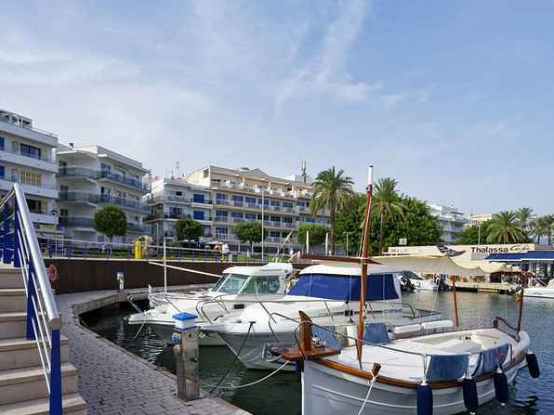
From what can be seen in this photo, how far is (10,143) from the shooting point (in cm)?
4013

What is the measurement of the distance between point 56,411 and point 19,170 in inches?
1699

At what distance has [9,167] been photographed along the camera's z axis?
39758mm

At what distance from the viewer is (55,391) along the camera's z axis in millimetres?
4168

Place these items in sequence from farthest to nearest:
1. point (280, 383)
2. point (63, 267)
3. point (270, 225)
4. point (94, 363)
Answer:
point (270, 225), point (63, 267), point (280, 383), point (94, 363)

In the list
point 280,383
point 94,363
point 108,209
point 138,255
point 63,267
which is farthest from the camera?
point 108,209

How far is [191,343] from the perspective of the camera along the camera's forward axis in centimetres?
774

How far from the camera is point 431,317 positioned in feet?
50.7

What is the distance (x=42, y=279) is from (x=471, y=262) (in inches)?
503

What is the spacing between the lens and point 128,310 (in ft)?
78.3

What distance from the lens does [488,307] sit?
3164cm

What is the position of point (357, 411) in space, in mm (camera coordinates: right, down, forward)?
(1554, 3934, 8077)

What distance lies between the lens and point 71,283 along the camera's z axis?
79.8ft

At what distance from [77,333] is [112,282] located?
14.3 meters

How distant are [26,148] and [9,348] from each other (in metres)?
43.3

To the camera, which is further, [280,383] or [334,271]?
[334,271]

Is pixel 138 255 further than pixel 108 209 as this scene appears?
No

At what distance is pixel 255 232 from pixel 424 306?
1228 inches

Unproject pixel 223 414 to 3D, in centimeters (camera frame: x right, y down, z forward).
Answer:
(-85, 332, 679)

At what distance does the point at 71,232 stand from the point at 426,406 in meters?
46.0

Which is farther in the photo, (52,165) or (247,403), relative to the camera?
(52,165)

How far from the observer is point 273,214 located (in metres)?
71.2

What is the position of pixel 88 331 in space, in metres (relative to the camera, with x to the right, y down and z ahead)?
(-6.06, 4.02, 13.80)
